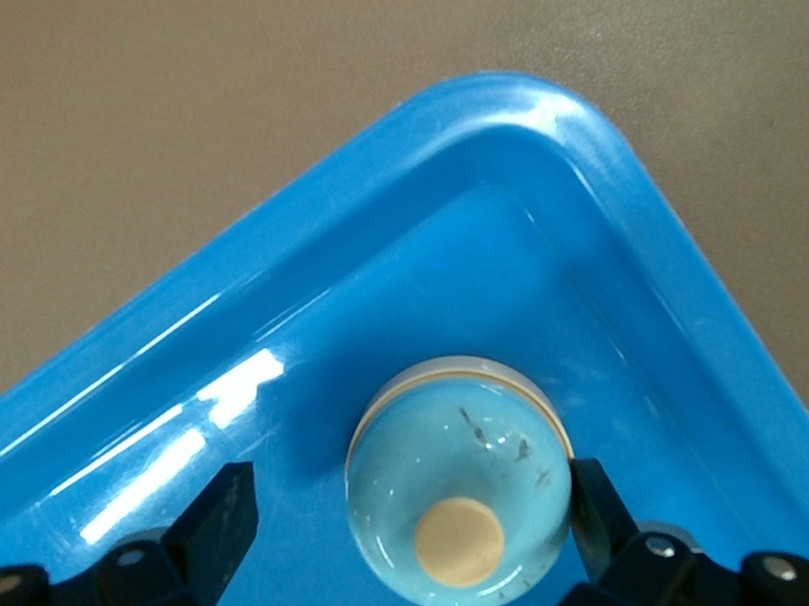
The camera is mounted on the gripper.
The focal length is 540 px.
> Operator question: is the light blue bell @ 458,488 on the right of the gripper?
yes
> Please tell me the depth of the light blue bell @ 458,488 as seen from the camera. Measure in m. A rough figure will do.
about 0.12 m
